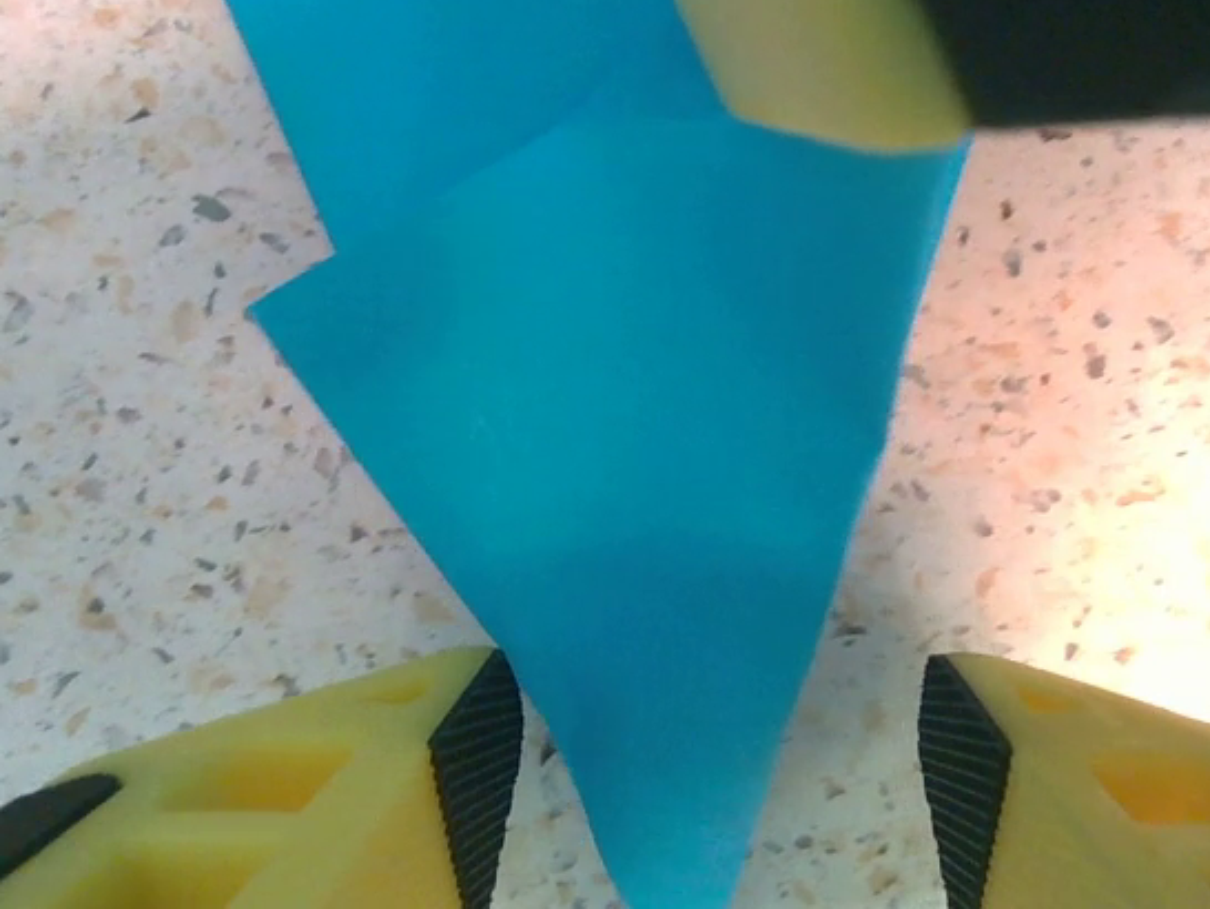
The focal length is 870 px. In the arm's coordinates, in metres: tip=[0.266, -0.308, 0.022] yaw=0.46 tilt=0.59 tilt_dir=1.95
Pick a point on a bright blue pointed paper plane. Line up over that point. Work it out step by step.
Bright blue pointed paper plane: pixel (608, 344)
Where the gripper would land: (716, 667)
Offset right in the image ~ -0.013 m
Offset up in the image ~ 0.040 m
Image right, in the arm's axes = (cos(yaw), sin(yaw)) = (cos(0.46), sin(0.46)) = (0.896, 0.444)
Image up, in the arm's axes = (-sin(yaw), cos(yaw)) = (-0.444, 0.896)
Move = offset right * image right + offset up * image up = -0.013 * (0.896, 0.444) + 0.040 * (-0.444, 0.896) = (-0.029, 0.030) m
New position = tip + move = (0.266, -0.308) + (-0.029, 0.030) = (0.237, -0.278) m
Length of the move = sqrt((-0.029)**2 + 0.030**2) = 0.042 m
Lined up before the move (within 0.02 m)? 0.042 >= 0.02, so no
